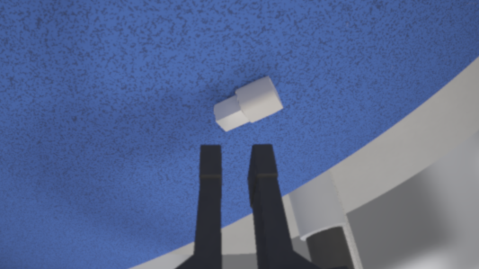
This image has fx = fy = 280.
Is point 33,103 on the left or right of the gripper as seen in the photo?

Point 33,103 is positioned to the gripper's left.

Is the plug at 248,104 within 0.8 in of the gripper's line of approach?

yes

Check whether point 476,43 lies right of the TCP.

yes

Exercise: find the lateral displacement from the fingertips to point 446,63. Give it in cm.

The lateral offset of point 446,63 from the gripper fingertips is 16.9 cm right.

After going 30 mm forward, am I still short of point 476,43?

yes

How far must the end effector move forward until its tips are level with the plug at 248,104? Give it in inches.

In the gripper's forward direction, the gap from the tips to the plug at 248,104 measures 1.5 in.

